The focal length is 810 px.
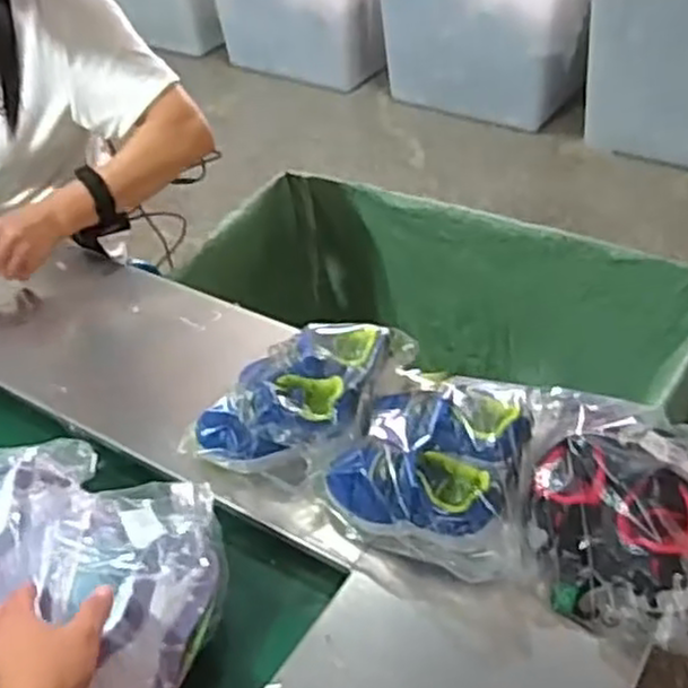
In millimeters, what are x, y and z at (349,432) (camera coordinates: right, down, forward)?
(6, 87, 774)

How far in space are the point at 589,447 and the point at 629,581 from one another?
0.12m

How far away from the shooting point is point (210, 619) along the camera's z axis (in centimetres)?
66.7

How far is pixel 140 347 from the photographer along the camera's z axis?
54.95 inches

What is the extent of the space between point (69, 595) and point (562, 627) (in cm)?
40.6

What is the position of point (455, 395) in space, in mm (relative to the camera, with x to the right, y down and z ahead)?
(103, 50, 740)

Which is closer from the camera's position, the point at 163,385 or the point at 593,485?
the point at 593,485

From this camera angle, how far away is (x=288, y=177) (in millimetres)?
1443

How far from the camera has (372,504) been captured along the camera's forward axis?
712 millimetres

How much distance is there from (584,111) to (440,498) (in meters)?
2.28

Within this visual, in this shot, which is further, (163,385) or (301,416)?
(163,385)

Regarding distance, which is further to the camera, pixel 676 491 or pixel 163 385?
pixel 163 385

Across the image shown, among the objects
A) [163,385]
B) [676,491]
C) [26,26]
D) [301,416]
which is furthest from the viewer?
[163,385]

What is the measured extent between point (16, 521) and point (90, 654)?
0.695ft

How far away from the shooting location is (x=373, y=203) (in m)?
1.37

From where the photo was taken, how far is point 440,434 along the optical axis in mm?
728

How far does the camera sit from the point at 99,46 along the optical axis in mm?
1083

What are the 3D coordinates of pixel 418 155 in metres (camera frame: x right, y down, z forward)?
(0.254, -0.624, 2.789)

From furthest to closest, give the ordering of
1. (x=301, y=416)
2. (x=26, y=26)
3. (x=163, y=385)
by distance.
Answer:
1. (x=163, y=385)
2. (x=26, y=26)
3. (x=301, y=416)

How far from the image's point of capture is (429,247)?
1.37 metres

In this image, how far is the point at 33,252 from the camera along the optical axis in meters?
1.03

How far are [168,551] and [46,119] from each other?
27.48 inches

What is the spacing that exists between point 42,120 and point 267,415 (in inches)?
23.55
